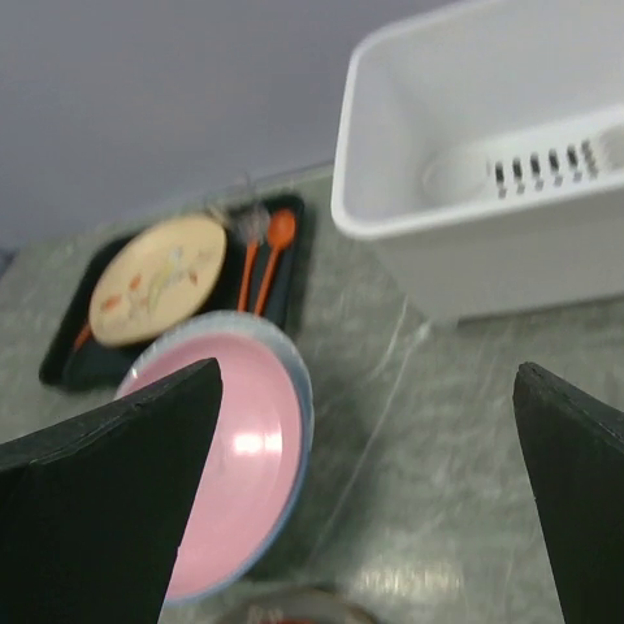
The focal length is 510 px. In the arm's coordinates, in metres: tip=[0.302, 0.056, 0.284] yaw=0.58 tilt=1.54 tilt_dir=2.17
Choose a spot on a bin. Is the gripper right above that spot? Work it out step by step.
Bin: pixel (554, 168)
Spot straight below the gripper: (517, 564)
Offset right in the image ≈ 0.095 m
Offset up in the image ≈ 0.355 m
Image right, in the arm's axes = (cos(yaw), sin(yaw)) = (cos(0.58), sin(0.58)) = (0.836, 0.548)
Image up, in the arm's axes = (-sin(yaw), cos(yaw)) = (-0.548, 0.836)
Move = offset right × image right + offset up × image up = 0.095 × (0.836, 0.548) + 0.355 × (-0.548, 0.836) = (-0.115, 0.349) m
New position = tip + move = (0.302, 0.056) + (-0.115, 0.349) = (0.187, 0.405) m
Distance to move = √((-0.115)² + 0.349²) = 0.367 m
Lined up (within 0.02 m)? 0.367 ≥ 0.02, so no
